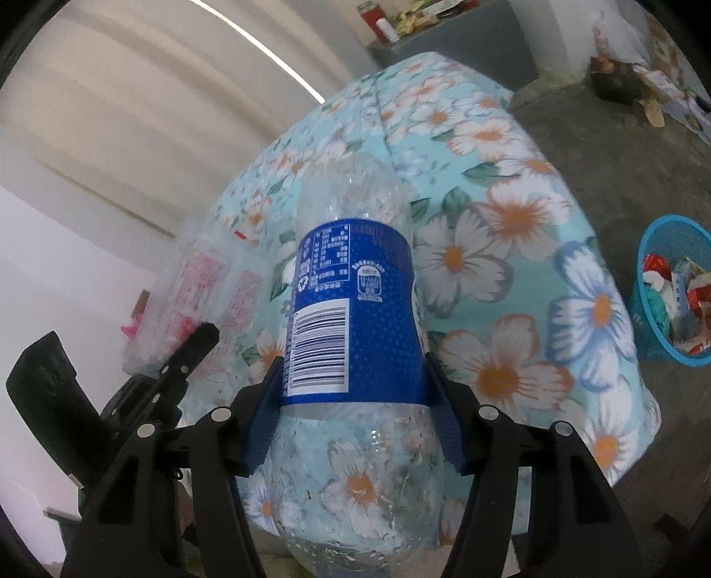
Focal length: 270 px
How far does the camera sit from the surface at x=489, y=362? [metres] Looking through the camera, the surface at x=489, y=362 is about 0.126 metres away.
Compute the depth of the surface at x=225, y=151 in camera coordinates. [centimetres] In camera coordinates, the surface at x=225, y=151 has a depth of 101.7 centimetres.
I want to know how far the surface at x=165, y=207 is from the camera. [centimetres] The camera is separated from the surface at x=165, y=207 by 111.4 centimetres.
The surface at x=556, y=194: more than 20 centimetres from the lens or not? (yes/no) no
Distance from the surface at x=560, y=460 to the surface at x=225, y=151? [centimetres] The surface at x=560, y=460 lies at a distance from the surface at x=225, y=151 of about 134.8 centimetres.
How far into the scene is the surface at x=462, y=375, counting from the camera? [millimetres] The surface at x=462, y=375 lies at roughly 133 millimetres from the camera.
